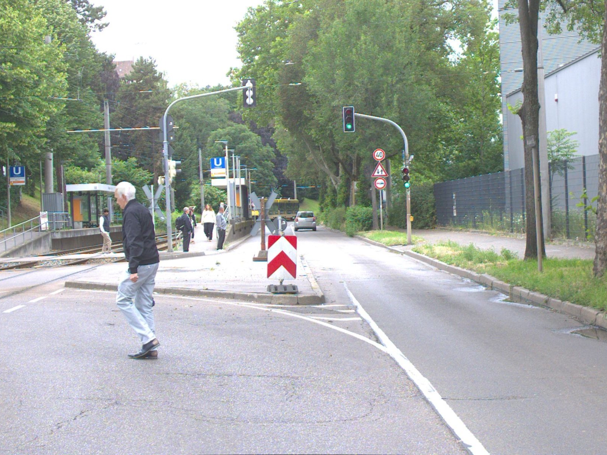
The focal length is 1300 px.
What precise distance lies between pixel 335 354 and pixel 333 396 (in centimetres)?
311

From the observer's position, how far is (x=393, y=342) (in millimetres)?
15470

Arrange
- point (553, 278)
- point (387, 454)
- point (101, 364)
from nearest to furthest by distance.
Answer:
point (387, 454) → point (101, 364) → point (553, 278)

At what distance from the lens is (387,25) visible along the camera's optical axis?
66901 millimetres

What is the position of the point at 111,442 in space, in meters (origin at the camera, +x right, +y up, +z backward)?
(-1.26, -1.40, -8.50)

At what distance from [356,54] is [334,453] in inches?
2373

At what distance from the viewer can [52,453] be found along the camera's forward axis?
8.11 metres

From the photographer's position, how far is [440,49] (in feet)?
241

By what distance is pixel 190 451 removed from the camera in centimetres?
824

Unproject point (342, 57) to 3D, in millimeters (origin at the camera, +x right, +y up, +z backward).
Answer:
(2039, 8787, -67515)

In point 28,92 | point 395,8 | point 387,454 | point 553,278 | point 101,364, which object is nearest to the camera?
point 387,454

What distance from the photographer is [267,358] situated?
1344 centimetres

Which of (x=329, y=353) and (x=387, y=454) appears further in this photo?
(x=329, y=353)

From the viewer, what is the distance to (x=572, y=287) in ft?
69.0

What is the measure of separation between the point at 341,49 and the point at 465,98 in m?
15.3

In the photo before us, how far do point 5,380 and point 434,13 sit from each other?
63609mm

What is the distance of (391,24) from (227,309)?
161ft

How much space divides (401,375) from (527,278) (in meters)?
12.7

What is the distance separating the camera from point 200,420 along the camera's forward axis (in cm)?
953

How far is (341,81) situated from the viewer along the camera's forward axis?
67.6m

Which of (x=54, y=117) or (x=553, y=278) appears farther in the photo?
(x=54, y=117)

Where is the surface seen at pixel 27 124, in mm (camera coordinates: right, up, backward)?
(-12534, 4632, -59010)

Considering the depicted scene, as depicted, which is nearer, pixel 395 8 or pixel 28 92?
pixel 28 92
